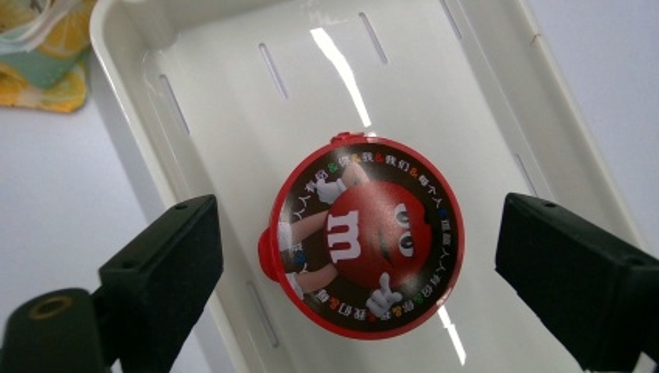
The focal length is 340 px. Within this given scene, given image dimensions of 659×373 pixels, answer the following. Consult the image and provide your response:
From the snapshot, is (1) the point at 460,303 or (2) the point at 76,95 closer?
(2) the point at 76,95

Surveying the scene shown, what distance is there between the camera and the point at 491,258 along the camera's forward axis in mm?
195

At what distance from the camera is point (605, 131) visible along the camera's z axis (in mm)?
227

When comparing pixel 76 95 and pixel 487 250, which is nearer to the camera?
pixel 76 95

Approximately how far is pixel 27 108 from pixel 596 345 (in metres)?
0.230

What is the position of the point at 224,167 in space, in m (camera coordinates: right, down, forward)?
(-0.054, -0.010, 0.174)

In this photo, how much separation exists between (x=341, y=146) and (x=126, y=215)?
4.69 inches

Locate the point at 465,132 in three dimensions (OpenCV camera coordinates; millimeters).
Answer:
(82, -32, 203)

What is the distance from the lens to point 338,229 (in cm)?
10.2

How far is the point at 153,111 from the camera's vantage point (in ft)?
0.553

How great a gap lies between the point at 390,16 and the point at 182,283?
0.194 m

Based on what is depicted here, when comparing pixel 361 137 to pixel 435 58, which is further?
pixel 435 58

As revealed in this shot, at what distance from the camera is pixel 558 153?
7.53 inches

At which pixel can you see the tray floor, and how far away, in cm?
(233, 100), 18.0 cm

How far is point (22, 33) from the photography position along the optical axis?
0.434ft

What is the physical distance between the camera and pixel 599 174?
17.6 cm

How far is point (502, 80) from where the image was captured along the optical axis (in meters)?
0.206

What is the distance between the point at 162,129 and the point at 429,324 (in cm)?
17.3
